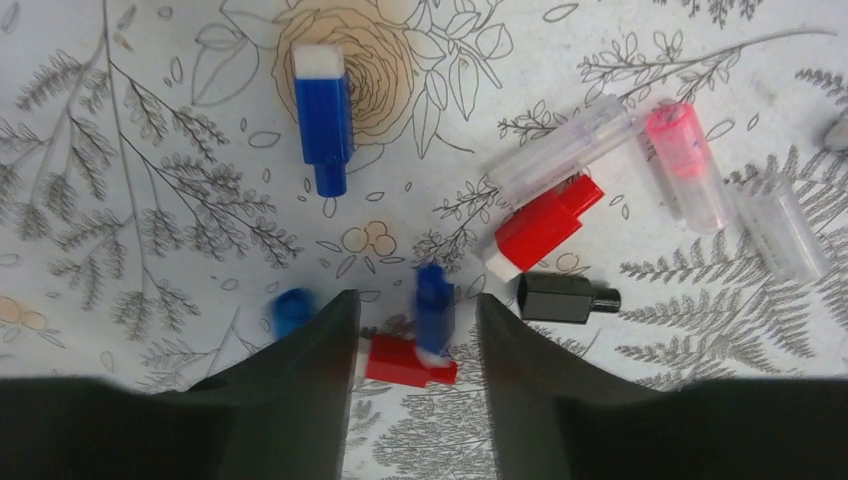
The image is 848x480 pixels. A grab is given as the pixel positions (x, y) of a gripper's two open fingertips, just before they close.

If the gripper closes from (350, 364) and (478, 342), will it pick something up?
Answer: Yes

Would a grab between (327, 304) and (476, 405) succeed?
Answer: Yes

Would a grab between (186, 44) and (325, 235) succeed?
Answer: No

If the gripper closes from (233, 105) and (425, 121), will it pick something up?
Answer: Yes

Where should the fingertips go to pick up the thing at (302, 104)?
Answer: [[269, 118], [391, 120]]

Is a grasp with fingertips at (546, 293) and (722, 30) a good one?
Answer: No

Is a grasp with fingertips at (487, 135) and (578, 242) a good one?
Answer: Yes

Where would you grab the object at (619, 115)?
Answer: [[462, 254], [739, 197]]

